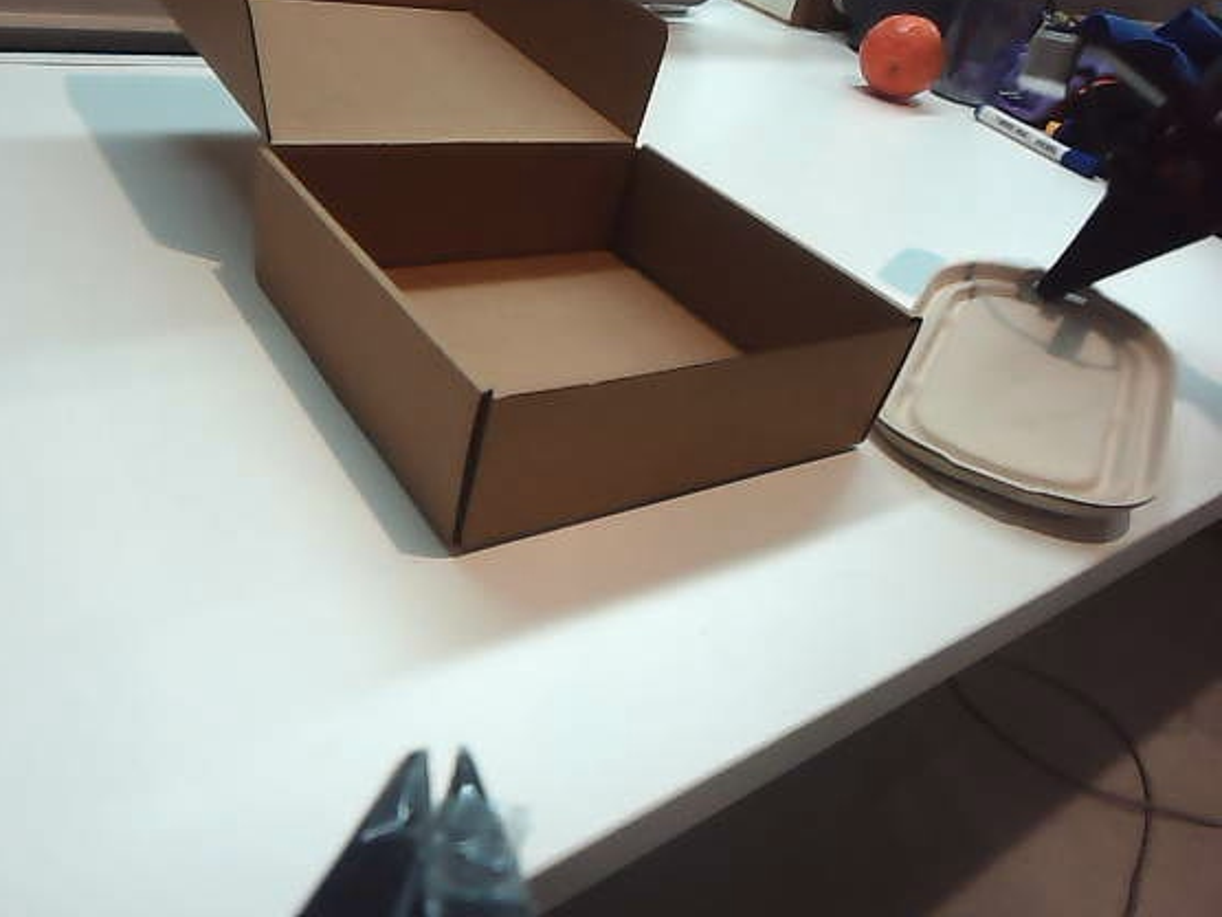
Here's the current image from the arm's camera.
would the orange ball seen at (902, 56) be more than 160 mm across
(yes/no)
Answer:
no
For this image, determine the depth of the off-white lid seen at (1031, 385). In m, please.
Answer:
0.50 m
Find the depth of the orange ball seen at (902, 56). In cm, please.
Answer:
95 cm
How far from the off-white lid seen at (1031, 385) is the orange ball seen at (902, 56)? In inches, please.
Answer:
22 in
